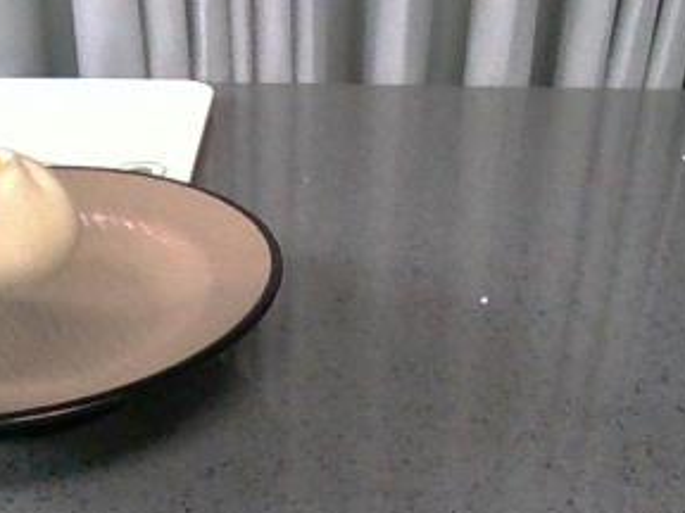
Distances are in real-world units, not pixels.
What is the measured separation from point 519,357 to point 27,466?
21.5cm

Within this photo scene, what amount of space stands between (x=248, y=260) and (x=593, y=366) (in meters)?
0.157

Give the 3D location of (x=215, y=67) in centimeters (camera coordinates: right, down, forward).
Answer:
(-10.7, -15.6, 80.2)

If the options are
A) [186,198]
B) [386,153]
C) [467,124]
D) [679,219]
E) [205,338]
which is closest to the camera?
[205,338]

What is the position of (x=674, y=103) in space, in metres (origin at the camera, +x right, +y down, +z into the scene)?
(0.266, -0.122, 0.796)

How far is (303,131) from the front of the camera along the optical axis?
0.711m

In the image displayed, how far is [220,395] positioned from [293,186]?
248 mm

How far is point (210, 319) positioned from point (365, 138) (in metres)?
0.357

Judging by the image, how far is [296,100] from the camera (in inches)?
30.69

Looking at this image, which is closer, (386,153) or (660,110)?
(386,153)

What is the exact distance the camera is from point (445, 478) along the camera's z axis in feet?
1.123

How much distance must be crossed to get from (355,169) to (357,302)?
0.193m

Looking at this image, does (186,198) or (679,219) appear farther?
(679,219)

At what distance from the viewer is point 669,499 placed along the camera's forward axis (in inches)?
13.24

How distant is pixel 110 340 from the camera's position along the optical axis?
0.384 meters

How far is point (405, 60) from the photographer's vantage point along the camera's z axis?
2.710 ft

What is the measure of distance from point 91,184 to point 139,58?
1.159ft

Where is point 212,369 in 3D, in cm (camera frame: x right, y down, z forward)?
(-5.6, 4.9, 40.5)

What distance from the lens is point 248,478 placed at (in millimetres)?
337

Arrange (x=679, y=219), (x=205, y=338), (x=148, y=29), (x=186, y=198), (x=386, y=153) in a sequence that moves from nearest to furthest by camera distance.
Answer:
(x=205, y=338), (x=186, y=198), (x=679, y=219), (x=386, y=153), (x=148, y=29)

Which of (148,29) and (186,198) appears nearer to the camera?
(186,198)

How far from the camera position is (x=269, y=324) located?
1.451 ft

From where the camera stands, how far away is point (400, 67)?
828 mm
